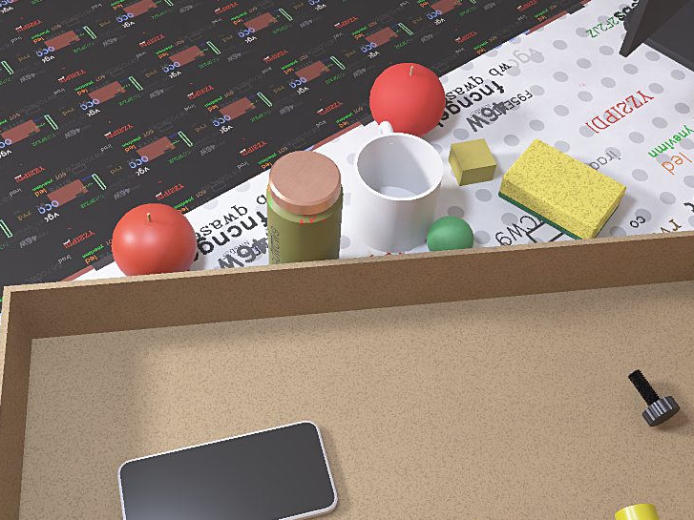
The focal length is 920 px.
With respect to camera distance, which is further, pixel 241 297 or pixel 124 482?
pixel 241 297

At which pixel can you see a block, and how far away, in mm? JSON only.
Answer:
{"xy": [472, 162], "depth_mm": 886}

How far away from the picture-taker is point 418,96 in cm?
87.9

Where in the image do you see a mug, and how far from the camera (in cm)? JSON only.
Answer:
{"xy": [394, 177], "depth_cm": 87.9}

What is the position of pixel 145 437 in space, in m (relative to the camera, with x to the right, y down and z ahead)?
(-0.159, 0.140, 0.729)

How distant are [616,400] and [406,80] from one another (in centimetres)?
35.4

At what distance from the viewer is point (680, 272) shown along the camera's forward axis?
82.8 cm

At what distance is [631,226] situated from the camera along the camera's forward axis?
0.880 meters

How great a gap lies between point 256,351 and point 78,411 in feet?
0.492

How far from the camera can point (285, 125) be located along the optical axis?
1.765 meters

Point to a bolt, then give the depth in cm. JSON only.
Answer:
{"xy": [656, 404], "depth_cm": 73.7}

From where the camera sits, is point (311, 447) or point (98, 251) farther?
point (98, 251)

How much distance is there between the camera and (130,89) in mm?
1801

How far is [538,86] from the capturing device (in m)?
0.986

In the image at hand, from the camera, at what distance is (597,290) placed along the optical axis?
2.727ft

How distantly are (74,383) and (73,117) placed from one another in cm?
110.3

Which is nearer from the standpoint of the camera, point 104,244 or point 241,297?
point 241,297

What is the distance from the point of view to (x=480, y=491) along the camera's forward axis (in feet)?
2.348

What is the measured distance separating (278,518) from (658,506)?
0.966 ft

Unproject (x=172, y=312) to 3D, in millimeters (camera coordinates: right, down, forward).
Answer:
(-146, 44, 771)

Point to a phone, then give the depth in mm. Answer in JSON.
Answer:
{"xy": [227, 486], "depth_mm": 701}
